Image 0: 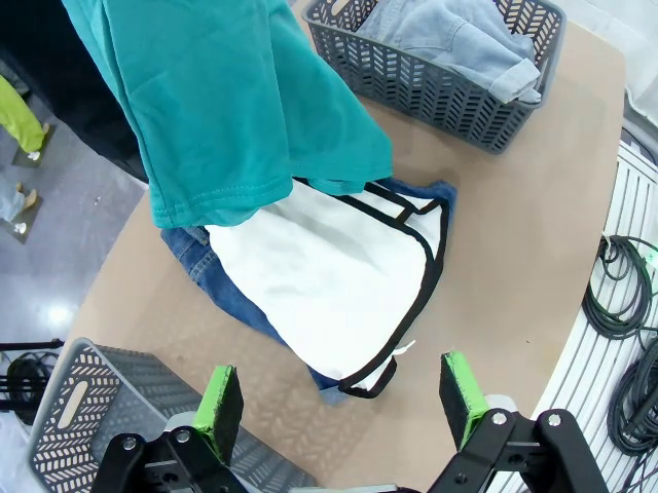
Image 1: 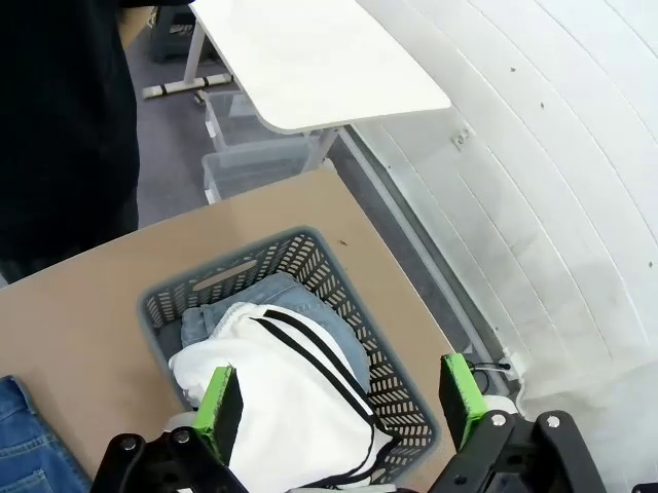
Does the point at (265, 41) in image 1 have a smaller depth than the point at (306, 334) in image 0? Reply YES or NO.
NO
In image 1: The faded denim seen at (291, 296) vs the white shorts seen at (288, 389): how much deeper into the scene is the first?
Approx. 13.1cm
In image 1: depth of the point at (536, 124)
Approx. 119.6cm
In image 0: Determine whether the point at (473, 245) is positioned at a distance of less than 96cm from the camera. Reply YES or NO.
YES
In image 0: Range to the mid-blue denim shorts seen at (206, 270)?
Approx. 41.5cm
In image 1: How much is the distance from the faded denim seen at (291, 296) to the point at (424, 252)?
Approx. 148.5cm
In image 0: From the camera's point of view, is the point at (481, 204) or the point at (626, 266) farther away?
The point at (626, 266)
